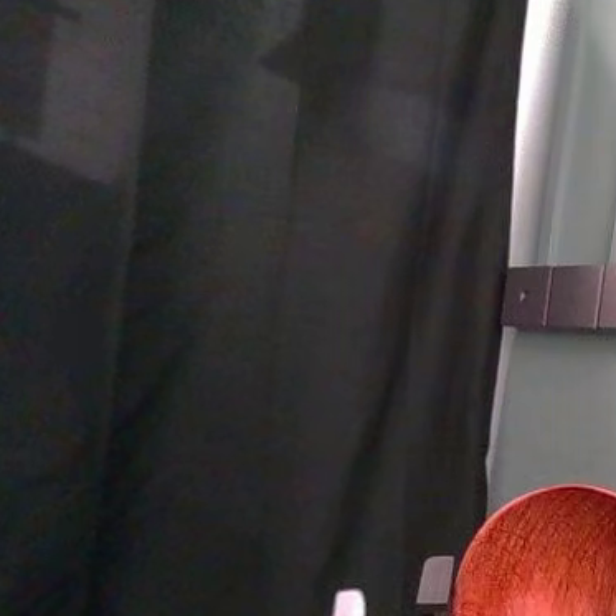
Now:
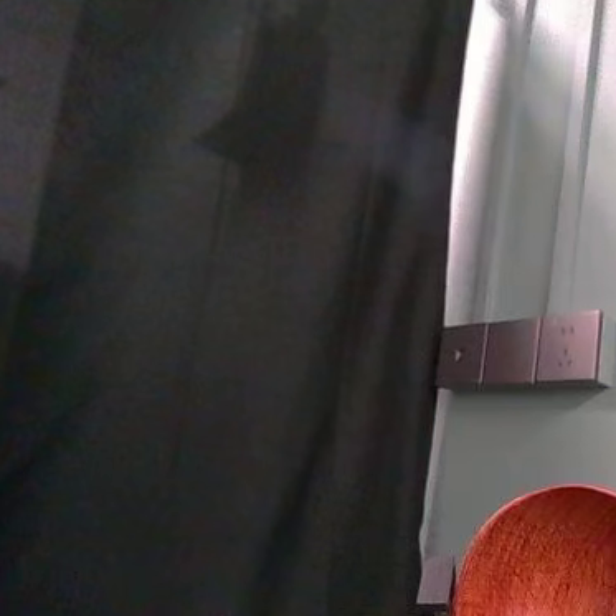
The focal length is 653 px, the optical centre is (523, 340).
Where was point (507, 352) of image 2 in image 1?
[570, 297]
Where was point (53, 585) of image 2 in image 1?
[176, 502]
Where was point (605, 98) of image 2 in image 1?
out of view
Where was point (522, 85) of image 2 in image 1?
[589, 11]
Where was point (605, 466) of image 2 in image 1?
out of view
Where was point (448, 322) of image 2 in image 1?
[513, 262]
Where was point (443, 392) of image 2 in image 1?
[508, 329]
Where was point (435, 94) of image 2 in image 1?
[499, 22]
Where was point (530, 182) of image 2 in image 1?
[596, 119]
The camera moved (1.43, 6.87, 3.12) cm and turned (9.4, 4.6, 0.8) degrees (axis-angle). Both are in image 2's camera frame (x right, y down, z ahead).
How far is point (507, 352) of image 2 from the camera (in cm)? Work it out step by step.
Match in image 1: (570, 297)
Lens distortion: small
Corrected for the turn = (570, 297) rotated by (-9.4, -4.6, -0.8) degrees = (518, 404)
Parallax in y = 404 − 352 = 52 px
Pixels from centre = 404 − 340 = 64 px
Depth = (focal length × move down − pixels from centre × move ahead) / parallax = (653 × 6.87 − 64 × 3.12) / 52 = (4486.11 − 199.68) / 52 = 4286.43 / 52 = 82.4 cm
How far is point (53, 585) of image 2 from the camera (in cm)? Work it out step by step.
Match in image 1: (176, 502)
Lens distortion: too large to triangulate
Estimated depth ≈ 66.6 cm
